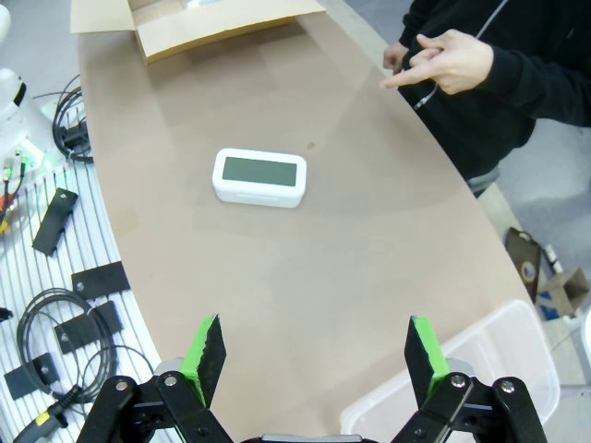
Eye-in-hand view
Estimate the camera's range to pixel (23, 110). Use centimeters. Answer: It's 51.4 cm away.
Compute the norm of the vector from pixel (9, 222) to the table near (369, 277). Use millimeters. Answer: 803 mm
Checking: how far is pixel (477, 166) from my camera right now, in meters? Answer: Pixel (477, 166) sits about 0.682 m away.
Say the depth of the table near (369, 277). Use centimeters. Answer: 49.5 cm.
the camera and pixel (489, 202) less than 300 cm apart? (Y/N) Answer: Y
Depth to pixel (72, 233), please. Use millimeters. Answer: 608 mm from the camera.
